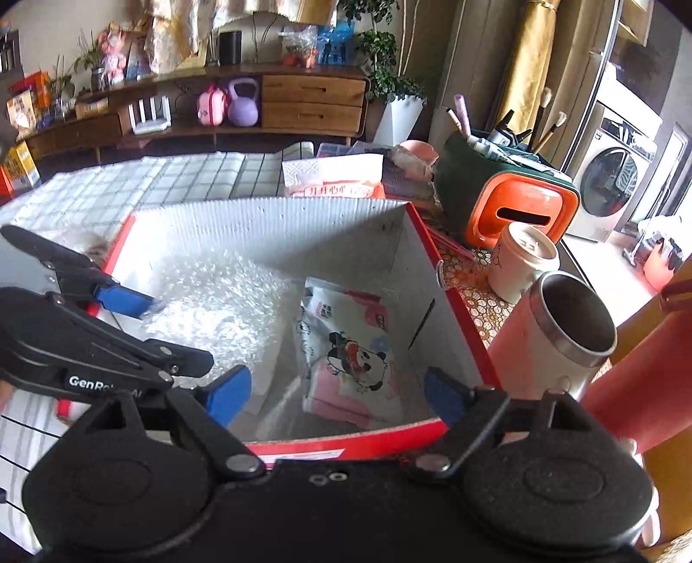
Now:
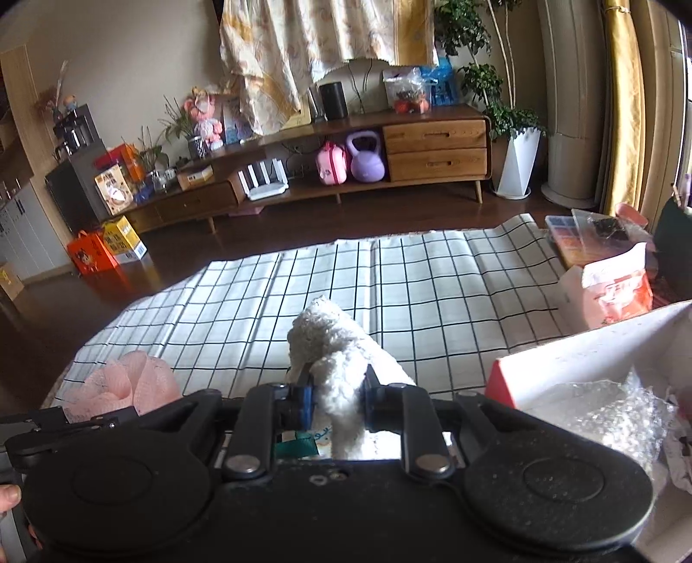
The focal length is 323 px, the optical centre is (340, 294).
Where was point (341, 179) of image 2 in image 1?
[216, 120]
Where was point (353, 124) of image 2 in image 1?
[242, 71]
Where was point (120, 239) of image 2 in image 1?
[18, 164]
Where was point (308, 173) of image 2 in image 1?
[191, 113]
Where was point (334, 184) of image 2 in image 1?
[210, 125]
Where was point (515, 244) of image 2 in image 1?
hidden
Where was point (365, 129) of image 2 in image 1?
[247, 76]
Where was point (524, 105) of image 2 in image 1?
[414, 74]
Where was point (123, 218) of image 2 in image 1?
[24, 143]
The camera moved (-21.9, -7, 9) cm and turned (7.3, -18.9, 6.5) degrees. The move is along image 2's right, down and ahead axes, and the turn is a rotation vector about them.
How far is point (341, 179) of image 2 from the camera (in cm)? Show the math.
Match in image 1: (216, 120)
Lens distortion: too large to triangulate
Estimated depth ≈ 151.6 cm
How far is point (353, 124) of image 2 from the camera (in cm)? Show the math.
Match in image 1: (242, 71)
Lens distortion: too large to triangulate
Estimated depth ≈ 138.3 cm
